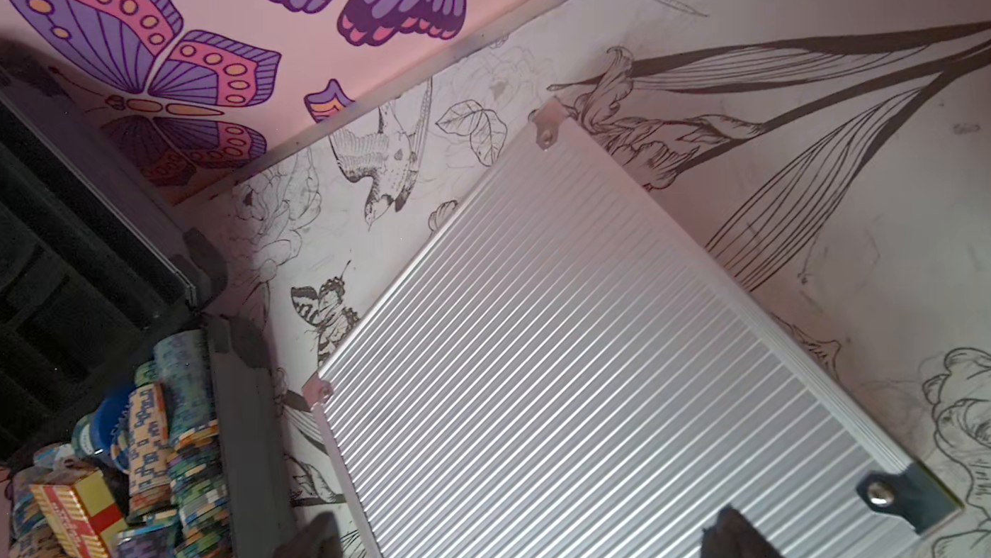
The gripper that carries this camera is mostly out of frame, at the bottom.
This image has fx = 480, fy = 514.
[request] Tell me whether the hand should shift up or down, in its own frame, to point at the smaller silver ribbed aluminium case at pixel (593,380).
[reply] Down
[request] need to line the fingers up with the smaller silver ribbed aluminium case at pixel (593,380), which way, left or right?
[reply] Right
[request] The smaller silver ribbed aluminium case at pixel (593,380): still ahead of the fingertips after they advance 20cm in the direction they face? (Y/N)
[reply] N
